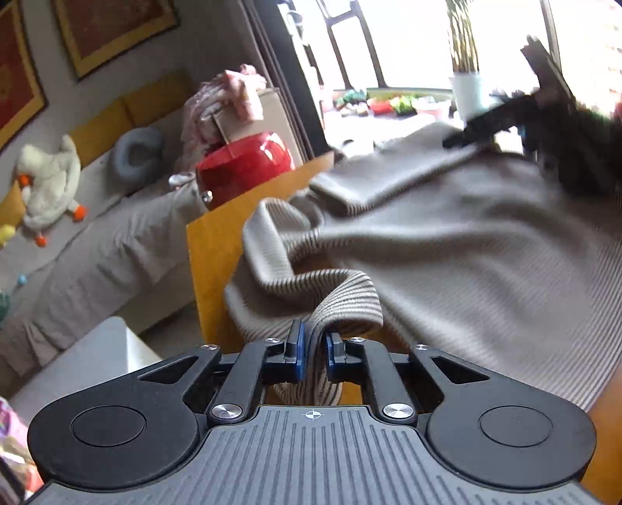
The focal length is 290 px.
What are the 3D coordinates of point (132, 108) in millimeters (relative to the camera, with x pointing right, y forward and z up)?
(-1019, 1269, 850)

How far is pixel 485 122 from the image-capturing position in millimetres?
253

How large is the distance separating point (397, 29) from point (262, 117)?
7.875 ft

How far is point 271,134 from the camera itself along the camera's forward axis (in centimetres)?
73.5

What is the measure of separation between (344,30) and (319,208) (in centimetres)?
359.0

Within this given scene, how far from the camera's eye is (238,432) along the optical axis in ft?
0.175

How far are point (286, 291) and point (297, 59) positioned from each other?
1.614 m

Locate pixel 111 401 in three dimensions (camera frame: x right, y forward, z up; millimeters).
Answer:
(-51, 55, -37)

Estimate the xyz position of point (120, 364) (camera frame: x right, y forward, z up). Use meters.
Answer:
(-0.362, 0.440, -0.204)

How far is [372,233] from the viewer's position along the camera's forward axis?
0.258 m

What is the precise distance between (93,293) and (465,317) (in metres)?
1.162

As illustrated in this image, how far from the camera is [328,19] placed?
8.956 ft

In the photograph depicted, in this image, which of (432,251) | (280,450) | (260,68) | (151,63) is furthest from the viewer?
(151,63)

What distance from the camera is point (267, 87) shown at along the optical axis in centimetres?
105.2

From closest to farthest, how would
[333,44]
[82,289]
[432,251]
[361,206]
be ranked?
[432,251], [361,206], [82,289], [333,44]

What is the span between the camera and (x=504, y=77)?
1.562 meters

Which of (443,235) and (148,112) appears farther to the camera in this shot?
(148,112)

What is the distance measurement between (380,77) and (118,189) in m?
2.916

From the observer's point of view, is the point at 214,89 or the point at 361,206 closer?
the point at 361,206

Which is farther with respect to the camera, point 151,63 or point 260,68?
point 151,63

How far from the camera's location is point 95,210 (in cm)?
123.5

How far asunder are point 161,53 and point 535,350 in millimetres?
1966

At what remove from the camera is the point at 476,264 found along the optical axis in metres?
0.208
